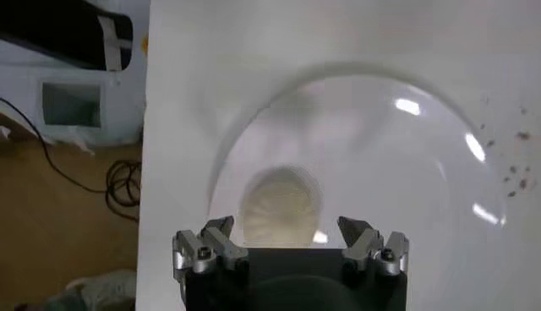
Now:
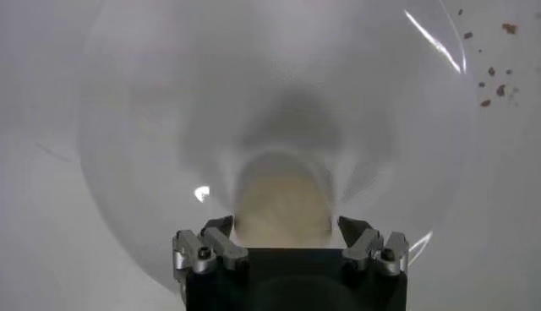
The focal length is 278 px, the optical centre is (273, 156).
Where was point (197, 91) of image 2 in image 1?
[289, 197]
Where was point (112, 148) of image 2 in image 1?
hidden
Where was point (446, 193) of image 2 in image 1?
[487, 269]
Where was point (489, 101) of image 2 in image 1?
[514, 192]
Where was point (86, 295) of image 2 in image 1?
out of view
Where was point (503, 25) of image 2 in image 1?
[517, 134]
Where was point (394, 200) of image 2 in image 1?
[444, 275]
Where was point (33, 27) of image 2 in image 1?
[175, 158]
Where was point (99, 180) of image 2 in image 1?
hidden
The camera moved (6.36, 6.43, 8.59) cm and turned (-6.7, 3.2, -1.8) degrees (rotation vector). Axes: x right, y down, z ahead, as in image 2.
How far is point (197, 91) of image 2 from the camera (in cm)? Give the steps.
Same point in image 1: (289, 197)
Lens distortion: small
Corrected for the turn = (289, 197) rotated by (6.7, -3.2, 1.8) degrees = (273, 164)
Shift in x = 273 - 197 = 76 px
Pixels from centre = 273 - 273 = 0 px
Depth = (focal length · move right - pixels from centre · move ahead) / shift = (278 · 6.36 - 0 · 8.59) / 76 = (1768.08 - 0) / 76 = 1768.08 / 76 = 23.3 cm
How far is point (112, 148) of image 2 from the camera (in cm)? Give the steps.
Same point in image 1: hidden, so can't triangulate
Depth by eye ≈ 22.6 cm
